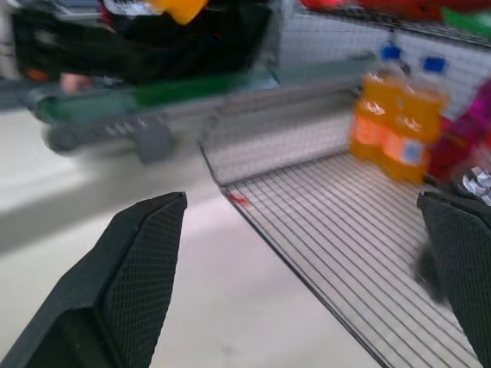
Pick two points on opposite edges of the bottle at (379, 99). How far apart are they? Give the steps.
Actual size ≈ 15.4 cm
Endpoints: (360, 158), (396, 47)
Size in the image = √((396 − 360)² + (158 − 47)²) = 117 px
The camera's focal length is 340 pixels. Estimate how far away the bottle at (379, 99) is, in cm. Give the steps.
Distance from the camera = focal length × actual size / size in the image = 340 × 15.4 / 117 = 44.8 cm
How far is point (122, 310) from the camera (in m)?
0.062
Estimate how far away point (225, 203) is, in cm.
39.2
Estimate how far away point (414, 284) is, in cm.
31.1
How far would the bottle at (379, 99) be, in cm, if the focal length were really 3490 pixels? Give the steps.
Distance from the camera = focal length × actual size / size in the image = 3490 × 15.4 / 117 = 459.4 cm
